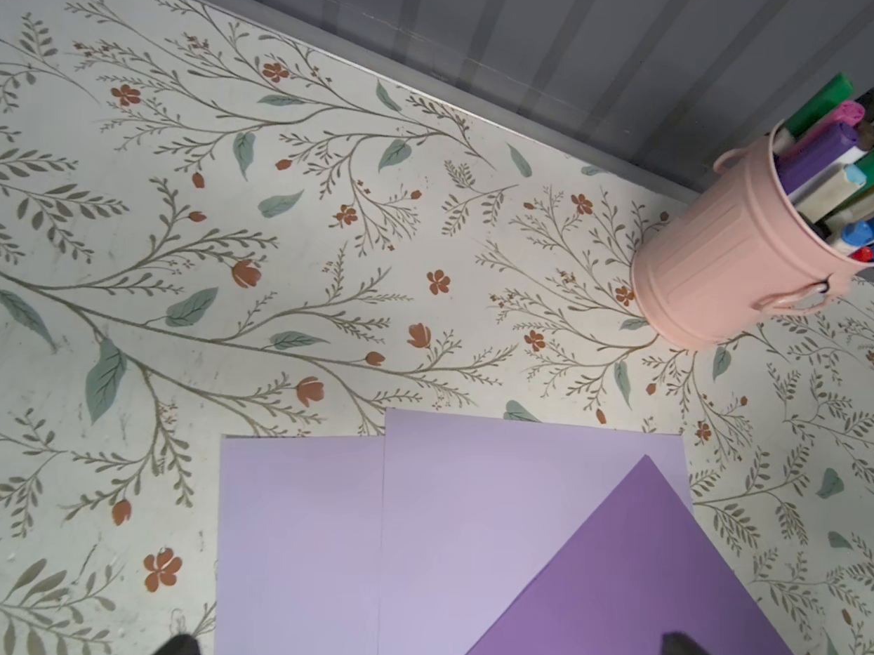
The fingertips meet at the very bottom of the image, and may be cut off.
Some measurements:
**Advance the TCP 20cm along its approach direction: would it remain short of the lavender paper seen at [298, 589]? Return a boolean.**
False

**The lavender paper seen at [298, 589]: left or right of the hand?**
Left.

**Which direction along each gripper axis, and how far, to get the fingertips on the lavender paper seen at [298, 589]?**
Left 6.2cm; down 10.2cm; forward 10.5cm.

